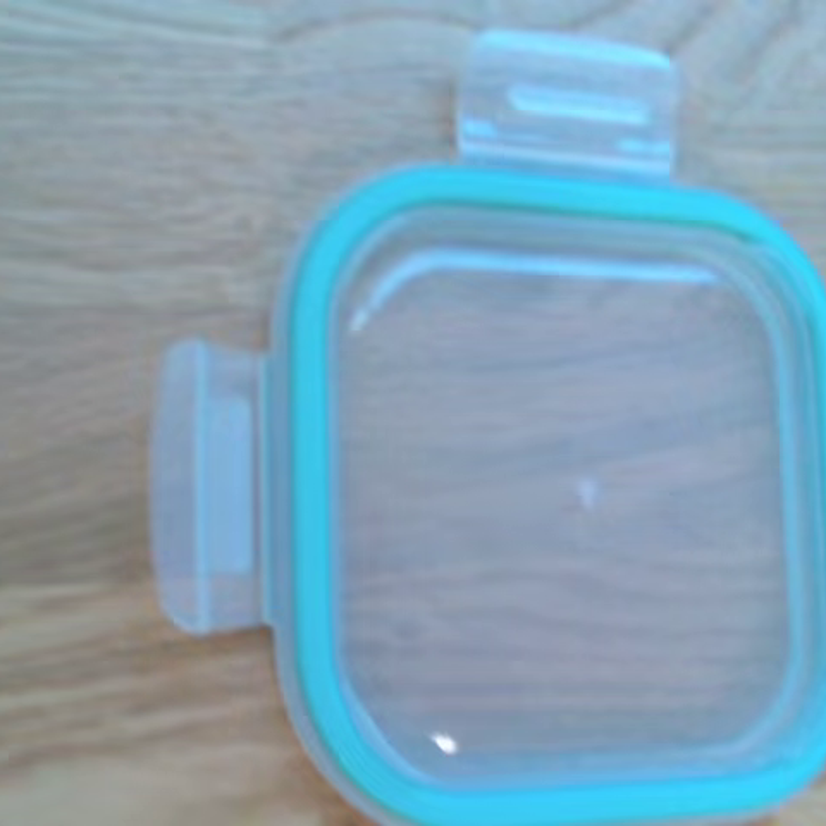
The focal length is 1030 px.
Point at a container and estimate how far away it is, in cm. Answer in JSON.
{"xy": [539, 486], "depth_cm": 21.6}
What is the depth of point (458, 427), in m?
0.213
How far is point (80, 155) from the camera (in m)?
0.199
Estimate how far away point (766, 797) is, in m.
0.215
